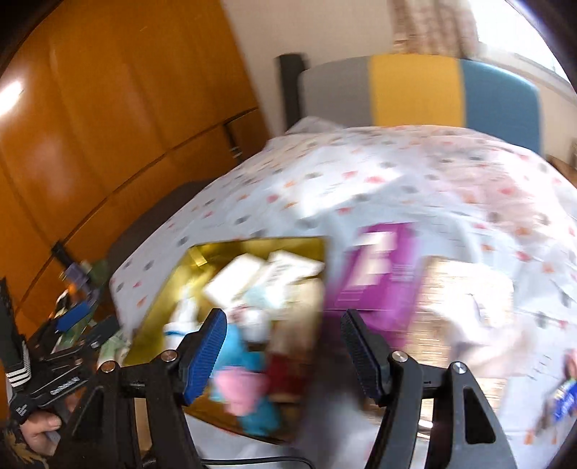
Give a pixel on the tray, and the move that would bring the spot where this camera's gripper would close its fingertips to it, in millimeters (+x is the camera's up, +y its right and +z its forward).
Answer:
[299,245], offset (46, 25, 222)

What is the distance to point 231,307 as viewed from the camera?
0.31m

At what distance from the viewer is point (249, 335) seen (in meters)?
0.25

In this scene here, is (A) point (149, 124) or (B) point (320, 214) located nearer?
(B) point (320, 214)

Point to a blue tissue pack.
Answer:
[563,400]

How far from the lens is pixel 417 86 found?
549mm

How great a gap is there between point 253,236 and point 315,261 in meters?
0.17

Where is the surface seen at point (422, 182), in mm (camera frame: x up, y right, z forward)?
(178, 354, 465)

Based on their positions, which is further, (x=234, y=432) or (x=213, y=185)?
(x=213, y=185)

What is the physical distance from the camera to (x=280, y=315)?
0.911ft

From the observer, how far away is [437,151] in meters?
0.54

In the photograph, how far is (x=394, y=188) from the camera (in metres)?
0.45

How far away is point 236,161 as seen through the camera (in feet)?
4.32

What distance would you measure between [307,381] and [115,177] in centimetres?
110.7

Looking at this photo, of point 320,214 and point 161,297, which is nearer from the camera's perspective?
point 161,297

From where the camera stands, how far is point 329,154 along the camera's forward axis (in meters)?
0.57

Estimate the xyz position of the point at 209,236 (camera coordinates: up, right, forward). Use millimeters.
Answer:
(37, -182, 524)

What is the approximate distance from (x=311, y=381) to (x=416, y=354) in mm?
141

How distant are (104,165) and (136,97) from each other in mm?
372
